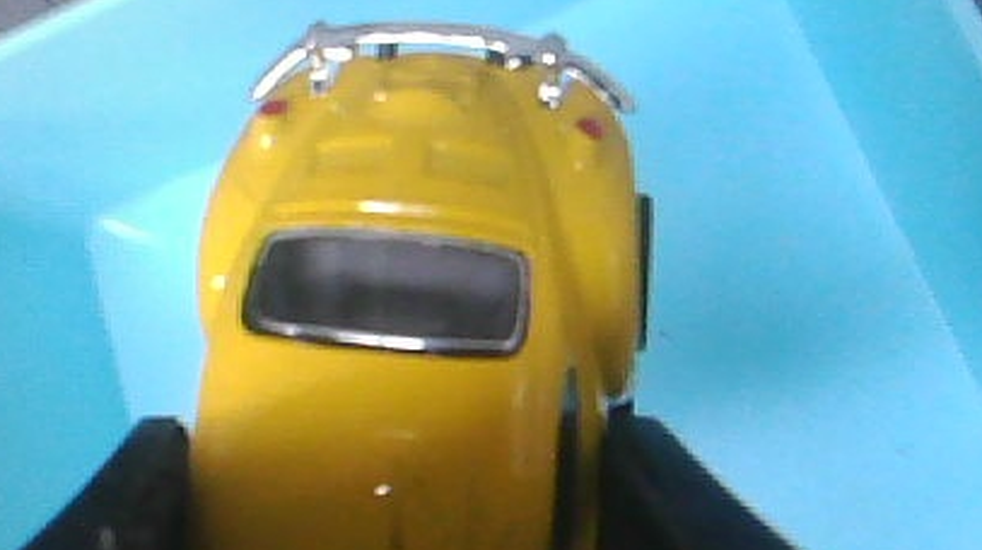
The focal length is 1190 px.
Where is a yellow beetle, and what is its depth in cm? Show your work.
Pixel: (428, 227)
Edge pixels: (197, 433), (597, 448)
Size in the image = √((597 − 197)² + (448 − 433)²) = 400 px
True size ≈ 3.5 cm
Distance = focal length × true size / size in the image = 1190 × 3.5 / 400 = 10.4 cm
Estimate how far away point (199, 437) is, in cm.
10.5
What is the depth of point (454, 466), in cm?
9.9
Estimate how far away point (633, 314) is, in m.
0.116
